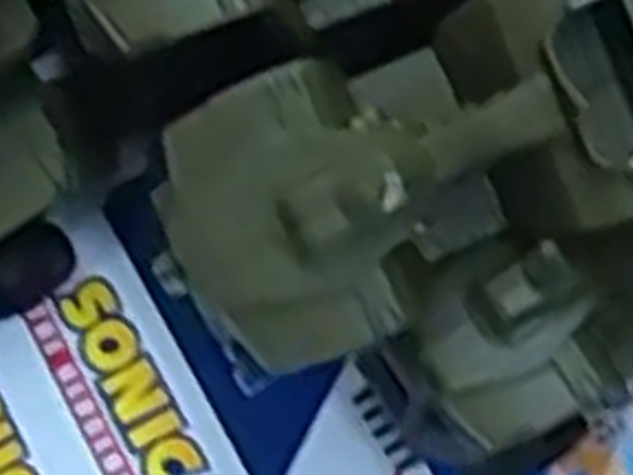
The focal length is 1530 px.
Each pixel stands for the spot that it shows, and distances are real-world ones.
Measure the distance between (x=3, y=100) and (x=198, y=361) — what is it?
0.361ft

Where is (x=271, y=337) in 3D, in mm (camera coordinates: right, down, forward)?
(-12, 27, 422)

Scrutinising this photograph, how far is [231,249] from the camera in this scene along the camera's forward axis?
418 millimetres

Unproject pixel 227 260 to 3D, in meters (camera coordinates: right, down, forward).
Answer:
(-0.024, 0.006, 0.418)

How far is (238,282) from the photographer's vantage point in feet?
1.37

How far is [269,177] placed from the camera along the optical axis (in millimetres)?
417

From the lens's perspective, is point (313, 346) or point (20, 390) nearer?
point (313, 346)

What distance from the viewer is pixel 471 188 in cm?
46.2

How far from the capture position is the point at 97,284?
547 millimetres

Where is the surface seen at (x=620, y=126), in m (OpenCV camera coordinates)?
(0.092, -0.034, 0.457)

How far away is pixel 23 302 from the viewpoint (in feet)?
1.79

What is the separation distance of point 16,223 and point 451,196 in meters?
0.14

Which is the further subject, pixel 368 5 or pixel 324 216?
pixel 368 5

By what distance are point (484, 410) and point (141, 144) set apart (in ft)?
0.57

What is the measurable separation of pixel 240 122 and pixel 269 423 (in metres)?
0.14

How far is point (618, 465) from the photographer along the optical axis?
0.52m

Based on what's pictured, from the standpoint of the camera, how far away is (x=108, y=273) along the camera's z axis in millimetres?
550

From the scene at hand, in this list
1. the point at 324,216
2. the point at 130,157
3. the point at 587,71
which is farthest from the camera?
the point at 130,157

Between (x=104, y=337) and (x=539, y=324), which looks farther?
(x=104, y=337)

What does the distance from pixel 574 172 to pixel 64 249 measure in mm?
189

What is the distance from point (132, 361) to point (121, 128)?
83 millimetres

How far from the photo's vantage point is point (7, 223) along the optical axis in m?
0.50

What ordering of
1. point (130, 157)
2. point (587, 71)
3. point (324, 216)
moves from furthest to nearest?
point (130, 157), point (587, 71), point (324, 216)
